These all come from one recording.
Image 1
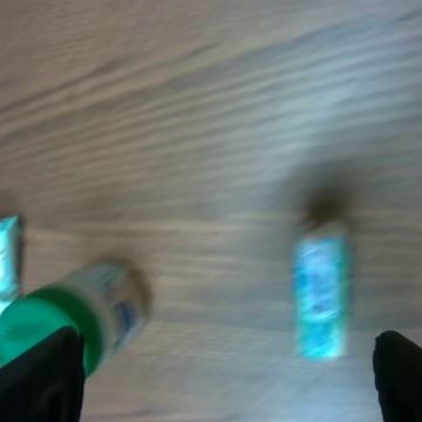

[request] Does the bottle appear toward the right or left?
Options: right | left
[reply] left
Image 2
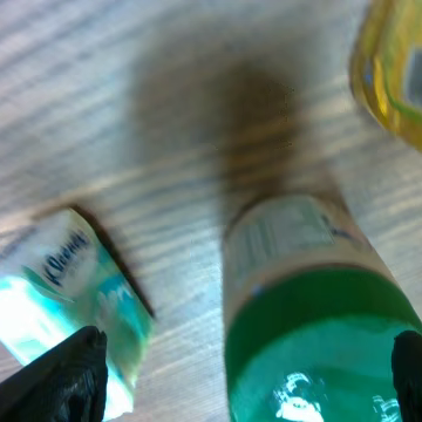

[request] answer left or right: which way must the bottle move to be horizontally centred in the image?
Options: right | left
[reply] left
